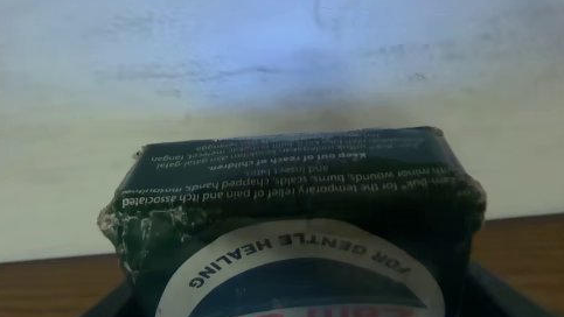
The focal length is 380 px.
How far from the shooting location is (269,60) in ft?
0.500

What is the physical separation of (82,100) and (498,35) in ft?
0.577

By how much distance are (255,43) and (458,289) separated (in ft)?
0.369

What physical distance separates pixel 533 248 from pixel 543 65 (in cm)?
14.1

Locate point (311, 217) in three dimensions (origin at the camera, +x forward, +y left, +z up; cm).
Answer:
(6.2, -0.5, -0.9)

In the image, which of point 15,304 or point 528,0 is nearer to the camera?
point 528,0

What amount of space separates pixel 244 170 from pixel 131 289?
32 mm

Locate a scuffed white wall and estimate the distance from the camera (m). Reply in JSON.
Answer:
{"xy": [294, 26], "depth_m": 0.141}

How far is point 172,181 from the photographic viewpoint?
0.066m

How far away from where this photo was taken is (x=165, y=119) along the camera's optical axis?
0.175 metres

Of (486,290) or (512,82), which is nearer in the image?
(486,290)

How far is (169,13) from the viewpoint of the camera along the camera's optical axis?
0.135 metres

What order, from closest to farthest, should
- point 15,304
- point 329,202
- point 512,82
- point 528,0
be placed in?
point 329,202 < point 528,0 < point 512,82 < point 15,304

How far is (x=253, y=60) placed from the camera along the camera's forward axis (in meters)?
0.152

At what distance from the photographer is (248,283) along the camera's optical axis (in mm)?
67

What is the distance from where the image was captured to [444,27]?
0.143m

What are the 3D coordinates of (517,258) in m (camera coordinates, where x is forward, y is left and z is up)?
(0.242, -0.152, -0.064)

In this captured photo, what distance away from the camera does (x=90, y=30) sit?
139 millimetres
